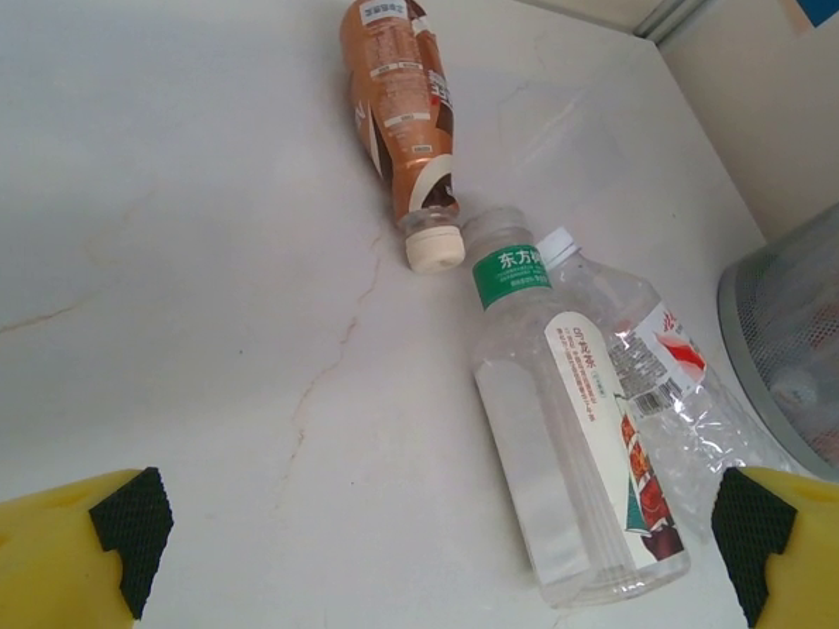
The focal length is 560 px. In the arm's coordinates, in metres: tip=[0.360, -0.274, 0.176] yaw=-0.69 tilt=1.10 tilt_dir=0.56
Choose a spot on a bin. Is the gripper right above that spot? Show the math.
Bin: pixel (808, 347)
Going straight down, the gripper lands at: (222, 571)
Error right in the image ≈ 0.375 m
Error up in the image ≈ 0.155 m
Image right, in the arm's axes = (cos(yaw), sin(yaw)) = (cos(-0.69), sin(-0.69)) = (0.771, -0.637)
Image up, in the arm's axes = (-sin(yaw), cos(yaw)) = (0.637, 0.771)
Move = error right × image right + error up × image up = 0.375 × (0.771, -0.637) + 0.155 × (0.637, 0.771) = (0.388, -0.119) m
New position = tip + move = (0.360, -0.274) + (0.388, -0.119) = (0.748, -0.393) m
Length of the move = √(0.388² + (-0.119)²) = 0.406 m
Lined up (within 0.02 m)? 0.406 ≥ 0.02, so no
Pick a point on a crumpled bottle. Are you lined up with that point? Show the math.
Crumpled bottle: pixel (660, 361)
Going straight down, the gripper lands at: (222, 571)
Error right in the image ≈ 0.201 m
Error up in the image ≈ 0.106 m
Image right, in the arm's axes = (cos(yaw), sin(yaw)) = (cos(-0.69), sin(-0.69)) = (0.771, -0.637)
Image up, in the arm's axes = (-sin(yaw), cos(yaw)) = (0.637, 0.771)
Move = error right × image right + error up × image up = 0.201 × (0.771, -0.637) + 0.106 × (0.637, 0.771) = (0.222, -0.046) m
New position = tip + move = (0.360, -0.274) + (0.222, -0.046) = (0.582, -0.320) m
Length of the move = √(0.222² + (-0.046)²) = 0.227 m
Lined up (within 0.02 m)? 0.227 ≥ 0.02, so no
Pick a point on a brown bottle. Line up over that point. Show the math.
Brown bottle: pixel (399, 93)
Going straight down, the gripper lands at: (222, 571)
Error right in the image ≈ 0.040 m
Error up in the image ≈ 0.235 m
Image right, in the arm's axes = (cos(yaw), sin(yaw)) = (cos(-0.69), sin(-0.69)) = (0.771, -0.637)
Image up, in the arm's axes = (-sin(yaw), cos(yaw)) = (0.637, 0.771)
Move = error right × image right + error up × image up = 0.040 × (0.771, -0.637) + 0.235 × (0.637, 0.771) = (0.181, 0.156) m
New position = tip + move = (0.360, -0.274) + (0.181, 0.156) = (0.541, -0.118) m
Length of the move = √(0.181² + 0.156²) = 0.239 m
Lined up already (within 0.02 m)? 0.239 ≥ 0.02, so no
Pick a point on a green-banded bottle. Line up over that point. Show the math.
Green-banded bottle: pixel (568, 446)
Going straight down, the gripper lands at: (222, 571)
Error right in the image ≈ 0.129 m
Error up in the image ≈ 0.051 m
Image right, in the arm's axes = (cos(yaw), sin(yaw)) = (cos(-0.69), sin(-0.69)) = (0.771, -0.637)
Image up, in the arm's axes = (-sin(yaw), cos(yaw)) = (0.637, 0.771)
Move = error right × image right + error up × image up = 0.129 × (0.771, -0.637) + 0.051 × (0.637, 0.771) = (0.132, -0.043) m
New position = tip + move = (0.360, -0.274) + (0.132, -0.043) = (0.492, -0.317) m
Length of the move = √(0.132² + (-0.043)²) = 0.139 m
Lined up already (within 0.02 m)? 0.139 ≥ 0.02, so no
